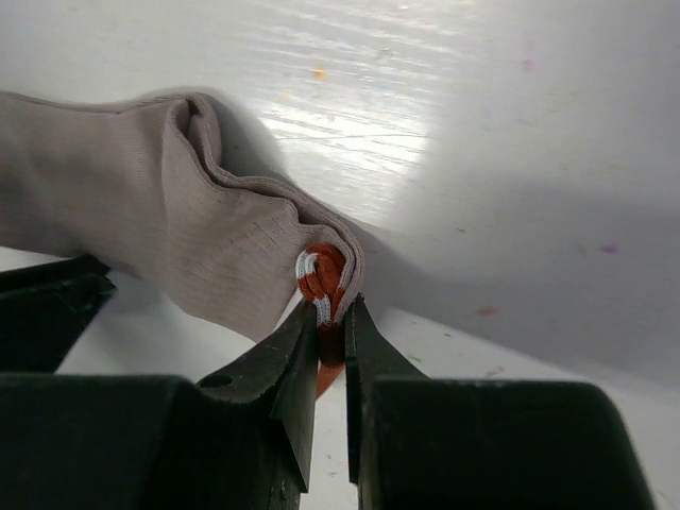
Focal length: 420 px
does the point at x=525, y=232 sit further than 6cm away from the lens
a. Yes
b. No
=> a
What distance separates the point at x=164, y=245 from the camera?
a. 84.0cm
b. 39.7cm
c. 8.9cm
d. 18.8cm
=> d
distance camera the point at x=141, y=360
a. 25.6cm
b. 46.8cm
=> a
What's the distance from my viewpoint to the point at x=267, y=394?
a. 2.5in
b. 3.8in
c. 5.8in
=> a
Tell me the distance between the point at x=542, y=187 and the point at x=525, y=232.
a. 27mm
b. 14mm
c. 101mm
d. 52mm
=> b
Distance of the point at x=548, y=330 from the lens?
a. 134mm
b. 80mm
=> a
